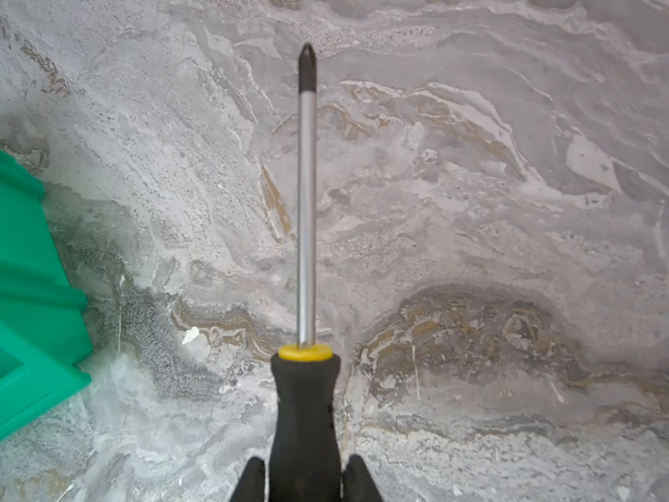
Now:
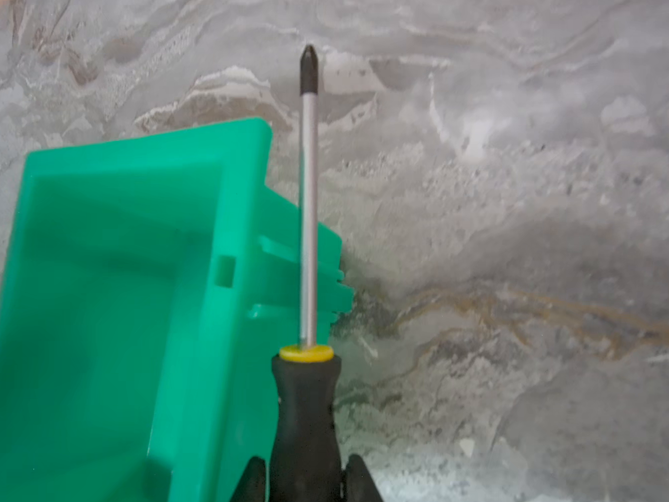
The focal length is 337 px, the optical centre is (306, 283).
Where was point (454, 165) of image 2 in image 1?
[664, 279]
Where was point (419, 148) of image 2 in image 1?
[639, 253]
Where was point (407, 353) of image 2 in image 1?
[590, 408]
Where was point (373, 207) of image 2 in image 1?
[587, 282]
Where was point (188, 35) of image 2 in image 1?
[431, 33]
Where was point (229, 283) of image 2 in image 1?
moved
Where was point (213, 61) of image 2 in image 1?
[454, 74]
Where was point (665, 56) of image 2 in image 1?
out of view
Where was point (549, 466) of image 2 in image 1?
out of view
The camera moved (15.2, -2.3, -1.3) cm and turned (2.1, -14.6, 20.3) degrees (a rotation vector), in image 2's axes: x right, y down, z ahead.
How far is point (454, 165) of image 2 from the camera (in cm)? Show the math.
Same point in image 1: (664, 279)
Lens distortion: small, but non-square pixels can throw off triangulation
Estimated depth: about 13.7 cm
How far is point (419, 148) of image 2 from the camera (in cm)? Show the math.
Same point in image 1: (639, 253)
Lens distortion: small, but non-square pixels can throw off triangulation
Estimated depth: about 14.3 cm
